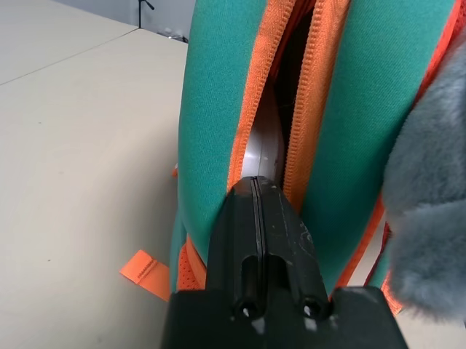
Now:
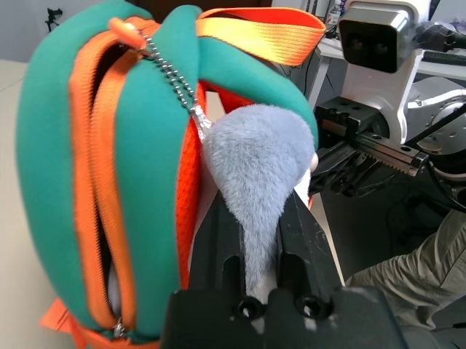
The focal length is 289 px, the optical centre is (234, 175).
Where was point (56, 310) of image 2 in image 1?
[139, 263]
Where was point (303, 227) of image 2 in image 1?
on the gripper
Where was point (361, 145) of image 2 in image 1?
out of view
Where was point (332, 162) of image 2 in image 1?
out of view
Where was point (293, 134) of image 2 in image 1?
out of view
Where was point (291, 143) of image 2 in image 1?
out of view
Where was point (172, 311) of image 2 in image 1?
on the gripper
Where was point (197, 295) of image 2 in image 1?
on the gripper
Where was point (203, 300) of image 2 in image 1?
on the gripper
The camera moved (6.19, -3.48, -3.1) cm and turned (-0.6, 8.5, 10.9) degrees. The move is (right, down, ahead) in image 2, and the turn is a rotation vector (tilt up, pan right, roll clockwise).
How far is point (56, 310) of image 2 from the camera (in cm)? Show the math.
Match in image 1: (139, 263)
Lens distortion: small
Corrected for the turn = (139, 263) rotated by (0.6, -8.5, -10.9) degrees = (109, 286)
Parallax in x = 109 - 56 = 53 px
Pixels from centre = 109 - 234 = -125 px
Depth = (focal length * move right - pixels from centre * move ahead) / parallax = (289 * 6.19 - (-125) * (-3.1)) / 53 = (1788.91 - 387.5) / 53 = 1401.41 / 53 = 26.4 cm
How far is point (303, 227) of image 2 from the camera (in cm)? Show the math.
Match in image 1: it moves with the camera, so can't triangulate
Estimated depth ≈ 9.0 cm
